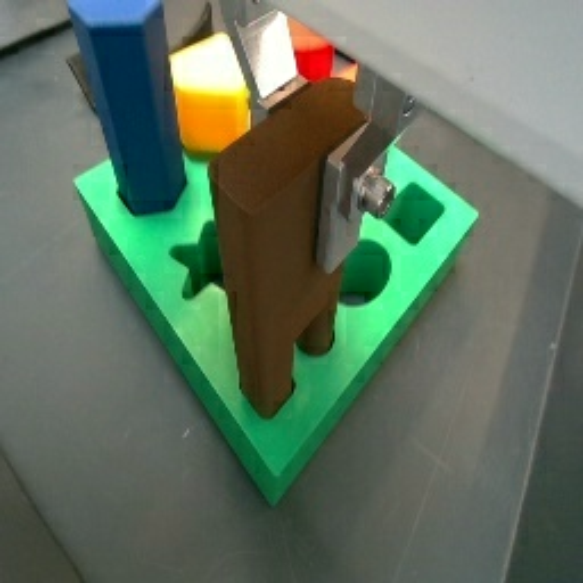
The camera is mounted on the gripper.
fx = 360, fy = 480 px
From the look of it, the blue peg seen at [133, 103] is 21.4 cm from the camera.
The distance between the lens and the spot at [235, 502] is 22.3 cm.
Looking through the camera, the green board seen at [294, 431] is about 19.7 cm away.
